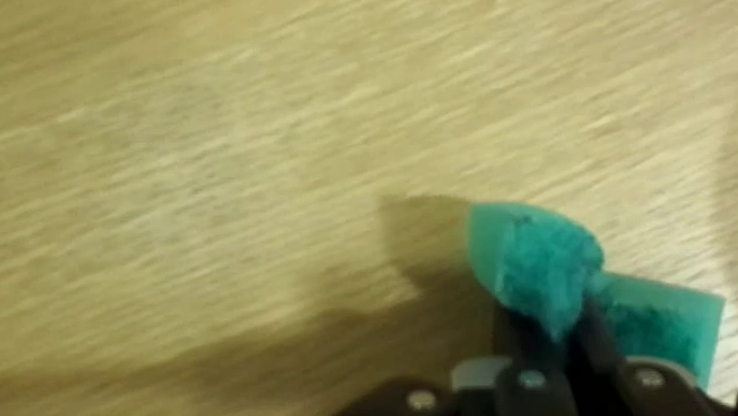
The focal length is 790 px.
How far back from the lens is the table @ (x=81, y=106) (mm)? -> approximately 177 mm
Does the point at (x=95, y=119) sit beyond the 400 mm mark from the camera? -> no
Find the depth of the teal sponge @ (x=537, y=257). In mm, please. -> approximately 150 mm
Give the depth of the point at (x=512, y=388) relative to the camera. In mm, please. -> approximately 122 mm
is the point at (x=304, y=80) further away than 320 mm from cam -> no
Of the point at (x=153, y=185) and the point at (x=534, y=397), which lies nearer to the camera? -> the point at (x=534, y=397)
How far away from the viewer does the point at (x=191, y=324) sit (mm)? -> approximately 175 mm
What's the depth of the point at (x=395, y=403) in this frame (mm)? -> approximately 116 mm
